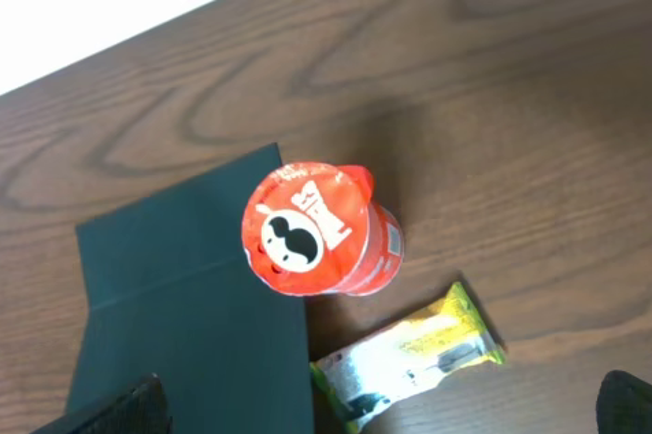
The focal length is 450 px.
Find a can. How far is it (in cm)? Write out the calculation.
Position in the image: (322, 241)
Edge pixels: (323, 163), (323, 293)
Apparent size = 293 - 163 = 130 px
Actual size: about 6.7 cm
Depth = focal length * actual size / apparent size = 450 * 6.7 / 130 = 23.2 cm
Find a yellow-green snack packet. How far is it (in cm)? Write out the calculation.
Position in the image: (399, 362)
Edge pixels: (332, 404), (482, 321)
Apparent size = sqrt((482 - 332)^2 + (404 - 321)^2) = 171 px
Actual size: about 11.6 cm
Depth = focal length * actual size / apparent size = 450 * 11.6 / 171 = 30.5 cm
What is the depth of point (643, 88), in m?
0.289
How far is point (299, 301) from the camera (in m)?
0.300
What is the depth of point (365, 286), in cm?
27.5
